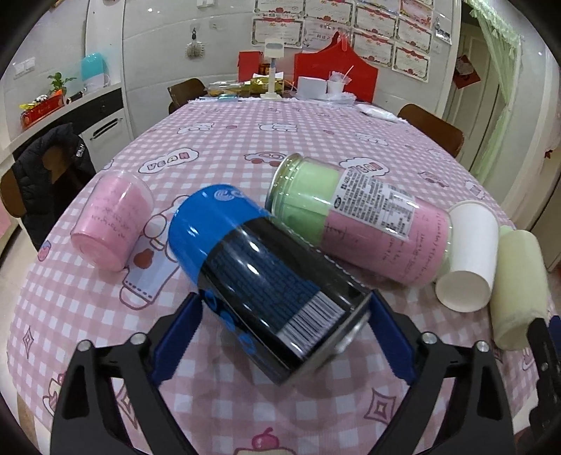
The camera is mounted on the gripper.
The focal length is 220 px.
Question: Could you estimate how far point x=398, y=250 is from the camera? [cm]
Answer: Around 12.6 cm.

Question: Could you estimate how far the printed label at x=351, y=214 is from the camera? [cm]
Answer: Around 13.2 cm.

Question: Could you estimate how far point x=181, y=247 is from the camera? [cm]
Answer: Around 10.9 cm.

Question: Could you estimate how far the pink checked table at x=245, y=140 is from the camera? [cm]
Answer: Around 34.8 cm.

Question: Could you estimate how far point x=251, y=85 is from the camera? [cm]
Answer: Around 69.6 cm.

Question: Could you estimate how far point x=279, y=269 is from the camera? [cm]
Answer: Around 9.0 cm.

